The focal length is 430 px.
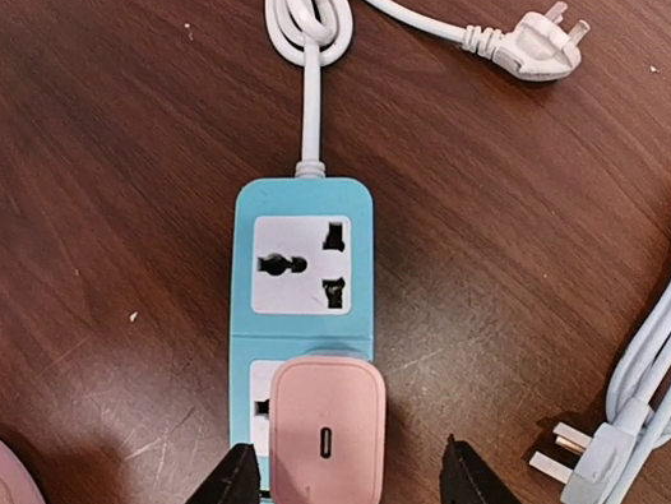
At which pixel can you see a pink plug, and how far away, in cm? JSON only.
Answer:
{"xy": [325, 435], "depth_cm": 9.6}

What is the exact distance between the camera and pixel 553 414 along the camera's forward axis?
16.1 centimetres

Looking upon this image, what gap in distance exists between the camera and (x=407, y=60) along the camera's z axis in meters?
0.193

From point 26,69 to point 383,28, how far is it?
21.8cm

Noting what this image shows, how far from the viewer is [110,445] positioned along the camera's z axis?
165mm

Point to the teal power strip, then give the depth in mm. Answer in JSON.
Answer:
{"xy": [301, 252], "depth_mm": 147}

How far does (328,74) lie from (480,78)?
2.90 inches

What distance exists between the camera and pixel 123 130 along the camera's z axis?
19.2 centimetres

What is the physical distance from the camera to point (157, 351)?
0.173 metres

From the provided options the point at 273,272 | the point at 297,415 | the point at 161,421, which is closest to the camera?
the point at 297,415

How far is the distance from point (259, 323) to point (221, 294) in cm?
4.0

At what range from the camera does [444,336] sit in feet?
0.557

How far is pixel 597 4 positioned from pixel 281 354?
0.261 m

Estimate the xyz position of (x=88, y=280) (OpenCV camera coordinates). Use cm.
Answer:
(-11.5, 1.4, 17.9)

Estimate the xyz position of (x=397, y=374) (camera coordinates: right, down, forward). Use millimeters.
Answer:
(25, 49, 168)

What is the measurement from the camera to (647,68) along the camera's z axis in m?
0.190

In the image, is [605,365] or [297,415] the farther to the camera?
[605,365]

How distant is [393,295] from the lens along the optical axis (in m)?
0.174
